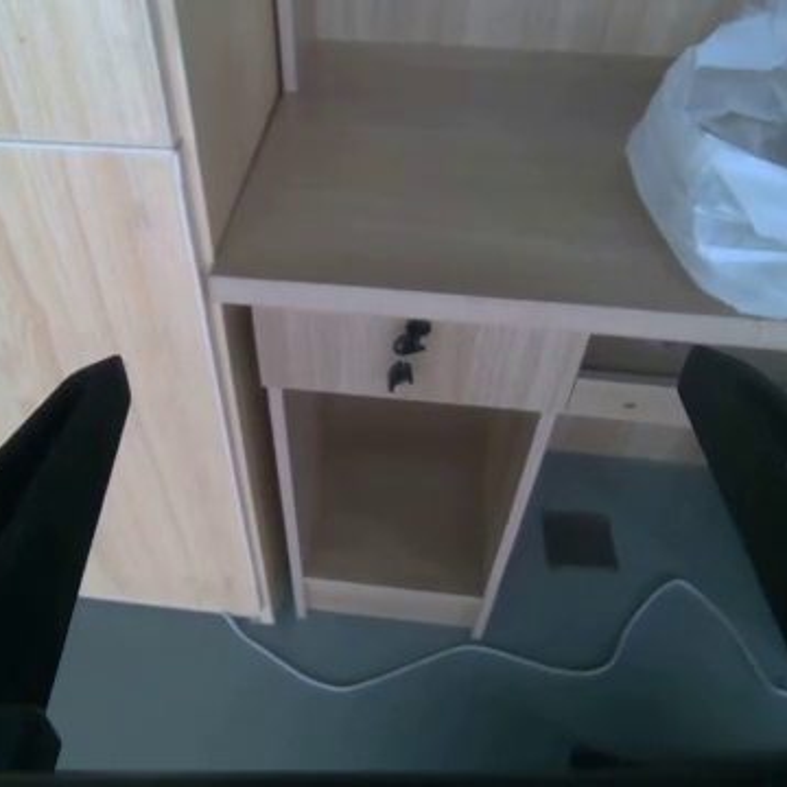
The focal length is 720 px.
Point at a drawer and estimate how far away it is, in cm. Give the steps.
Pixel: (488, 363)
Opposite edges: (258, 348), (574, 372)
Apparent size = sqrt((574 - 258)^2 + (372 - 348)^2) = 317 px
Real size: about 28.5 cm
Depth = focal length * real size / apparent size = 720 * 28.5 / 317 = 64.7 cm
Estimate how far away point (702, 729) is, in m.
1.010
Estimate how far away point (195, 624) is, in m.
1.096
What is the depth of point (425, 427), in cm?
117.8
